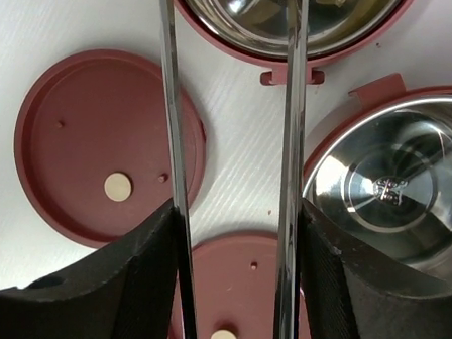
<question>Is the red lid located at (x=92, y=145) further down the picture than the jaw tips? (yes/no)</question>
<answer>no</answer>
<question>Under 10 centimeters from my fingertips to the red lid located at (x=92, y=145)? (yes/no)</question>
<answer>no</answer>
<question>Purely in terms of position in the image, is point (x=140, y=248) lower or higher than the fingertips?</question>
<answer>lower</answer>
